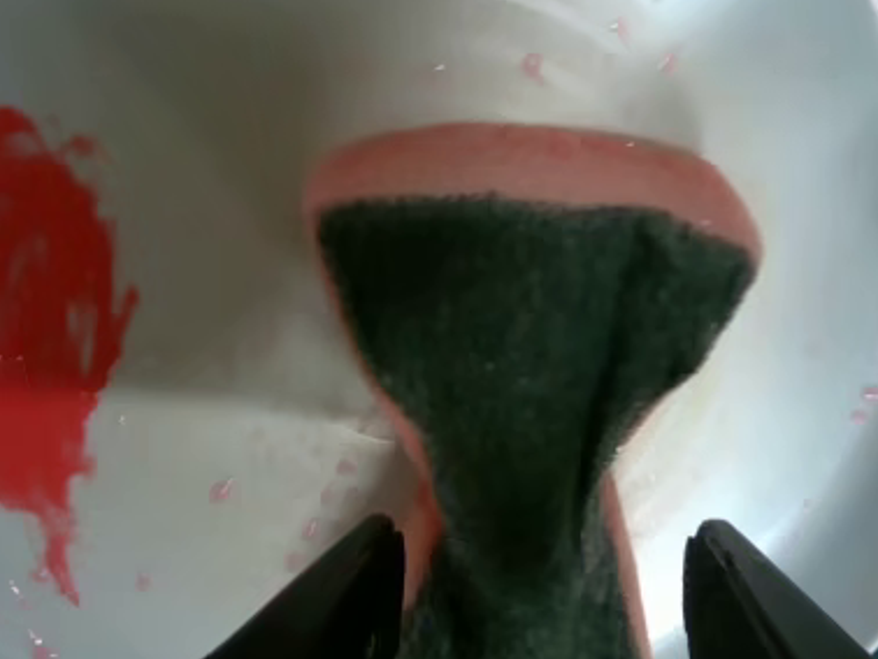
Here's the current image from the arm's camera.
To narrow the gap to the sponge at (540,251), which vertical direction should the gripper move in the picture? Answer: up
With the wrist camera held in place, toward which side should the white plate at (814,29) be moved to centre it horizontally in the image? Answer: left
The white plate at (814,29) stays where it is. Does the sponge at (540,251) need to move up or down in the image to get there? Answer: up
From the viewpoint of the camera, is the sponge at (540,251) to the right or left of the white plate at (814,29)? Answer: left
